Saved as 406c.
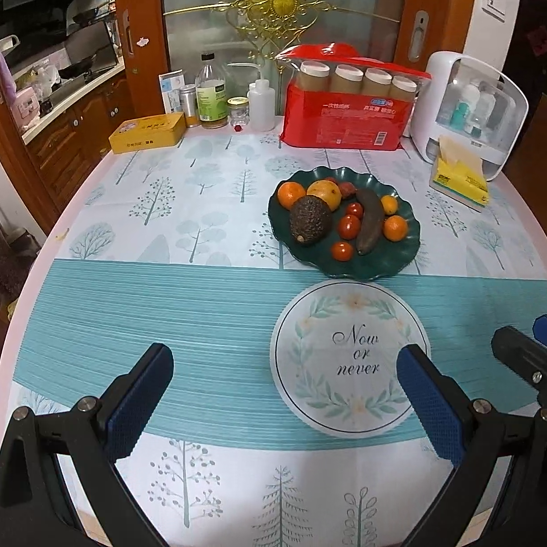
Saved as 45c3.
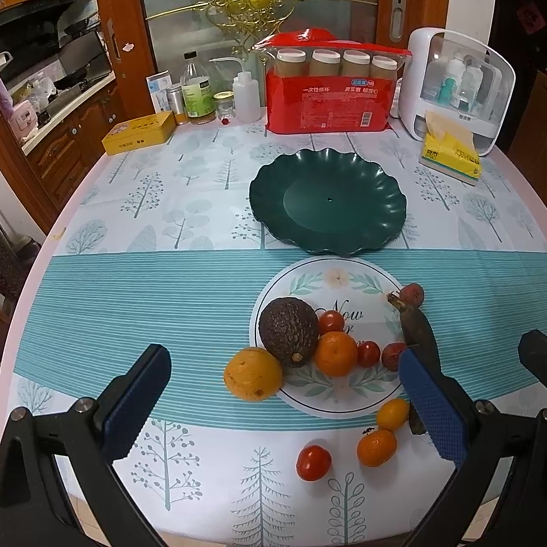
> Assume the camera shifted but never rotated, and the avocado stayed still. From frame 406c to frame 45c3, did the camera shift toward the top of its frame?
Yes
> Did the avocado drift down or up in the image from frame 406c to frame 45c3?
Down
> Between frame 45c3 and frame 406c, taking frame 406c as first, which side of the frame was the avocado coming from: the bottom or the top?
The top
